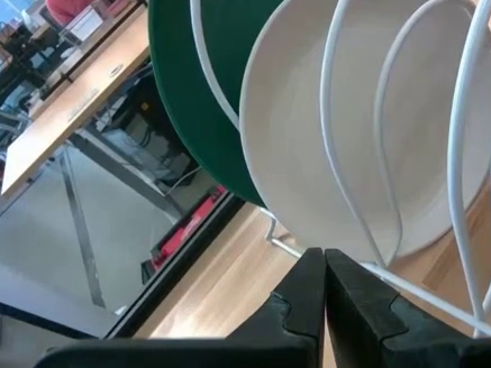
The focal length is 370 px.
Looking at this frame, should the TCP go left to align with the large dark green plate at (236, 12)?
yep
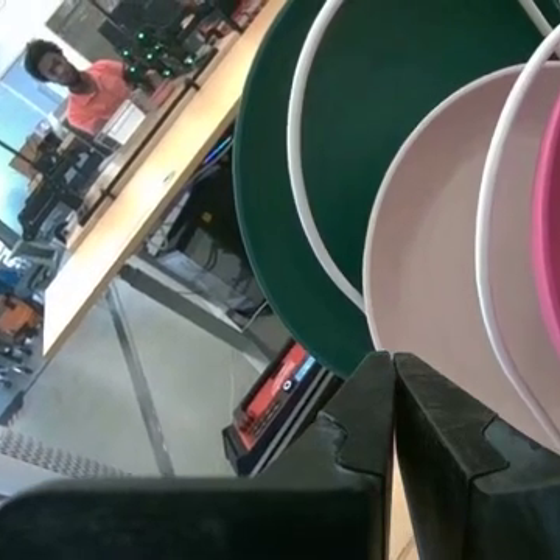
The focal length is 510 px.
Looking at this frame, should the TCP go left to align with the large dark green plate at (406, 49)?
nope
